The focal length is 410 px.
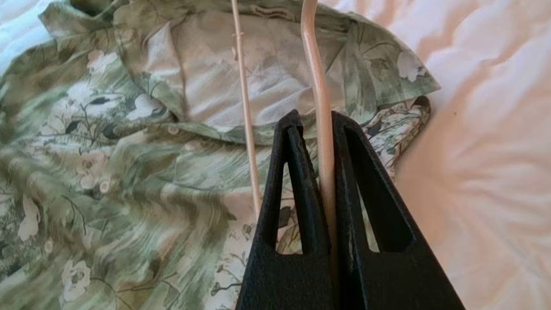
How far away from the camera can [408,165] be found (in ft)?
1.20

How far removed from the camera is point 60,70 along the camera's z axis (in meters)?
0.55

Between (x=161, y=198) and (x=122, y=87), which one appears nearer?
(x=161, y=198)

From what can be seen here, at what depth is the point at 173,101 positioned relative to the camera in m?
0.46

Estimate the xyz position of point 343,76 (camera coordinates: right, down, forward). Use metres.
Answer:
(0.069, -0.080, 0.417)

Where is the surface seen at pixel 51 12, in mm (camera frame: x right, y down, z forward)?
(-301, -191, 550)

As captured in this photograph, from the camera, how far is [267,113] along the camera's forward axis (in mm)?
421

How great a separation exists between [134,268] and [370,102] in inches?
10.46

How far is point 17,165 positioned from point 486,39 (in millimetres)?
495

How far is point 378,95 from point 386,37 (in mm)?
54

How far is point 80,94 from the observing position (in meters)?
0.52

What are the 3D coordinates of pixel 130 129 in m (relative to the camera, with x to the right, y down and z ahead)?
(-0.158, -0.027, 0.452)

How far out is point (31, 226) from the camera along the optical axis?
0.44 meters

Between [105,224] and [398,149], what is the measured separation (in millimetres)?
279

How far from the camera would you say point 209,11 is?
518 mm

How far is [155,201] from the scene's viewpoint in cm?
39.6

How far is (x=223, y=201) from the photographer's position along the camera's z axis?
1.137 feet

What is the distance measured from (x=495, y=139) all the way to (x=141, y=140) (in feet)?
1.12

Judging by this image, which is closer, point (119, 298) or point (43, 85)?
point (119, 298)

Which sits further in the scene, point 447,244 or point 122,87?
point 122,87

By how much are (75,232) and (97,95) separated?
19.8 cm
